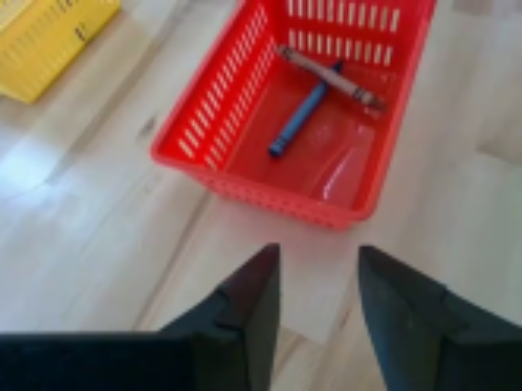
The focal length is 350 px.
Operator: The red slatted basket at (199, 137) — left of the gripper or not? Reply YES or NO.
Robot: YES.
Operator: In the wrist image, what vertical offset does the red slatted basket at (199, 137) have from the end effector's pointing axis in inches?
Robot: Up by 0.8 inches.
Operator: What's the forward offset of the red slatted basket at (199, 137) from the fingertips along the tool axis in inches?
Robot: About 4.1 inches.
